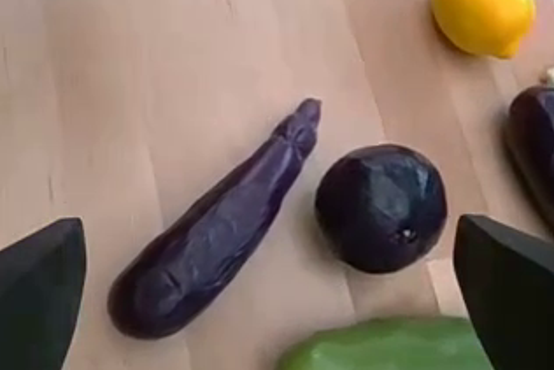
Question: To bring the cucumber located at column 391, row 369 to the long purple eggplant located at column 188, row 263, should the robot move it toward the left or the right side of the image?
Answer: left

Question: Moving the long purple eggplant toward the cucumber: up or down, as seen in the picture?
Answer: down

Question: The produce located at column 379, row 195 remains still. In the picture, must the long purple eggplant travel down or up to get to it?
Answer: up

Question: Considering the gripper fingers open to 90 mm, is the long purple eggplant narrow enough to fit between them?
Answer: yes

